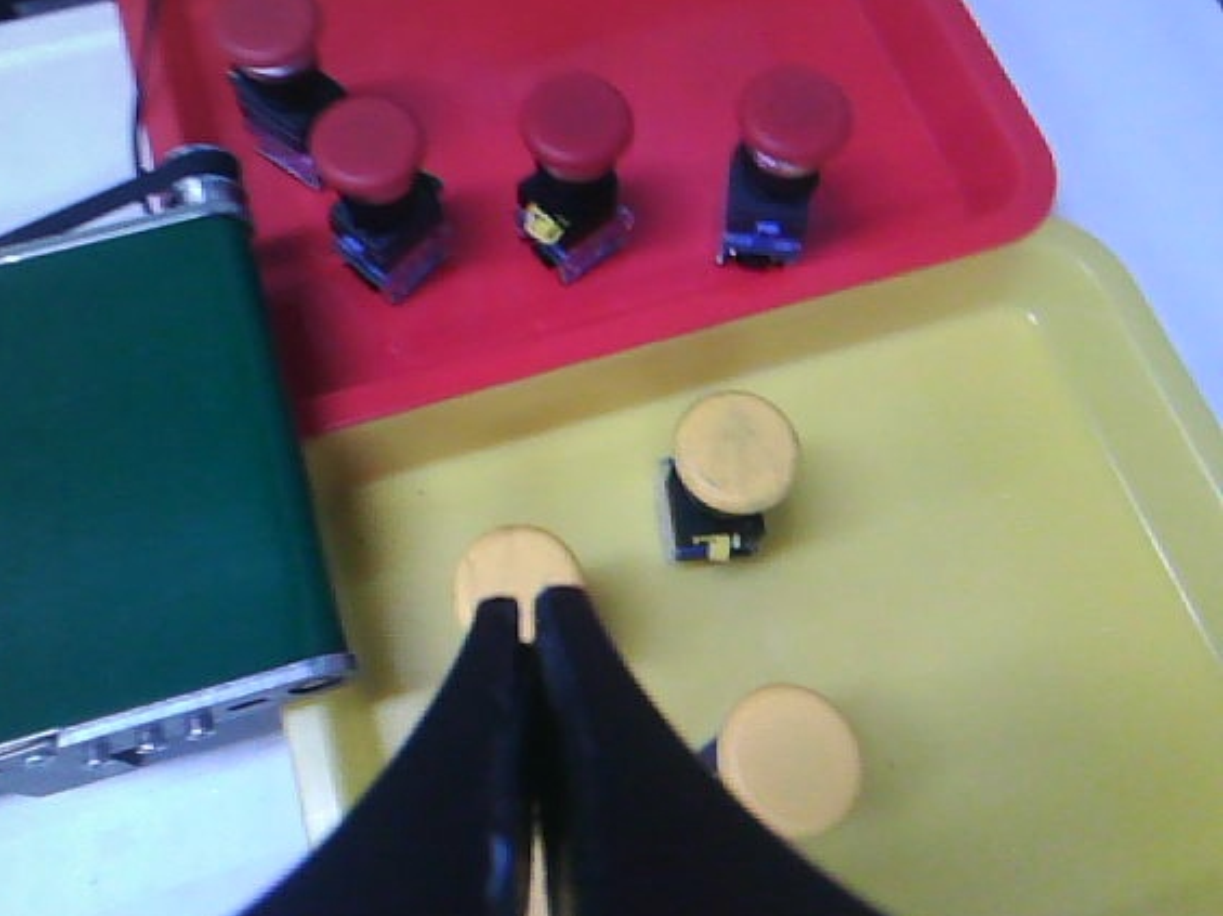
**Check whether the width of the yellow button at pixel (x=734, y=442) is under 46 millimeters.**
Yes.

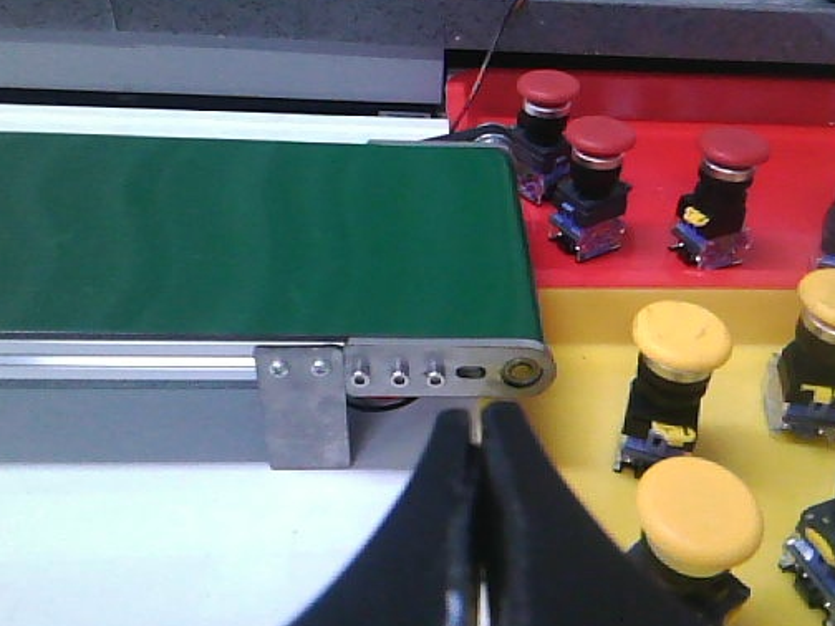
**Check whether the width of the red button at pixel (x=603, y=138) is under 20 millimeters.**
No.

